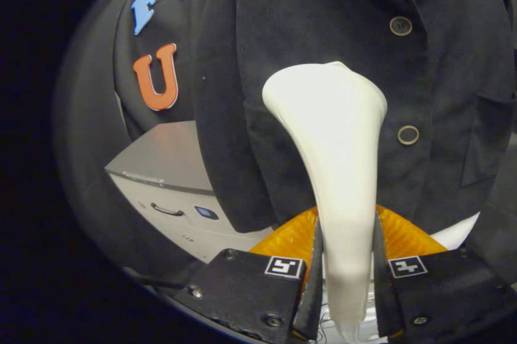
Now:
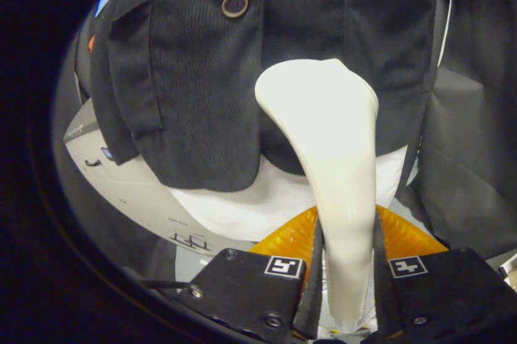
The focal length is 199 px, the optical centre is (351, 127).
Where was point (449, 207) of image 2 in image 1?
[489, 246]
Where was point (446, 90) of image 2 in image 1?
hidden
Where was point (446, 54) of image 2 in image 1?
hidden
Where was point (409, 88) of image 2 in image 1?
[491, 176]
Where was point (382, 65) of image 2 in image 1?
[481, 166]
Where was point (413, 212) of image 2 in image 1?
hidden
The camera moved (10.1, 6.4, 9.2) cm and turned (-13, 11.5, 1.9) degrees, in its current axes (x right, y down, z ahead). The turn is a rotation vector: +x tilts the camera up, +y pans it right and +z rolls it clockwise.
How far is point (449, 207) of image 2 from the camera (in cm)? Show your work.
Same point in image 1: (489, 246)
Lens distortion: too large to triangulate
Estimated depth ≈ 82.8 cm
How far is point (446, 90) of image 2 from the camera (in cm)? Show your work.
Same point in image 1: hidden, so can't triangulate
Estimated depth ≈ 71.8 cm
